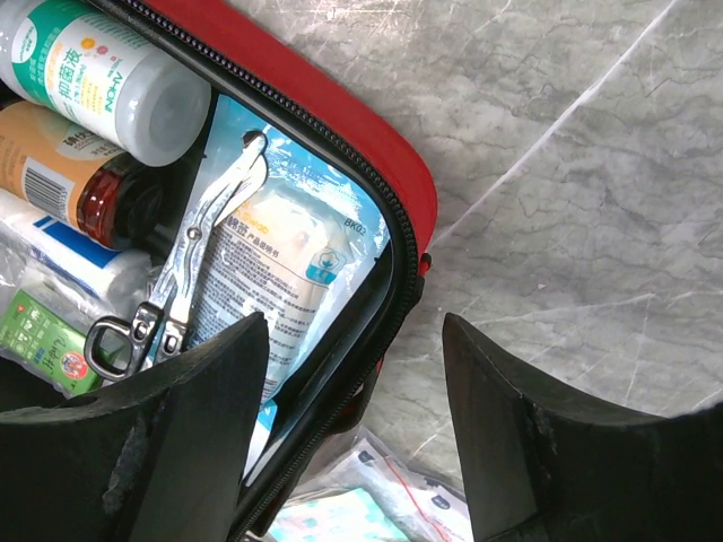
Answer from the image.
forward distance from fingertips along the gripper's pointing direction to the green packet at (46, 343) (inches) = 1.3
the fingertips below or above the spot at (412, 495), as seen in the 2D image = above
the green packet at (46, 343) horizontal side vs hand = left
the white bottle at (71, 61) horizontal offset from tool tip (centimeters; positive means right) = -10.1
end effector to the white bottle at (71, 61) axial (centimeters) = 7.4
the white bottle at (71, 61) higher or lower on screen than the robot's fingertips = higher
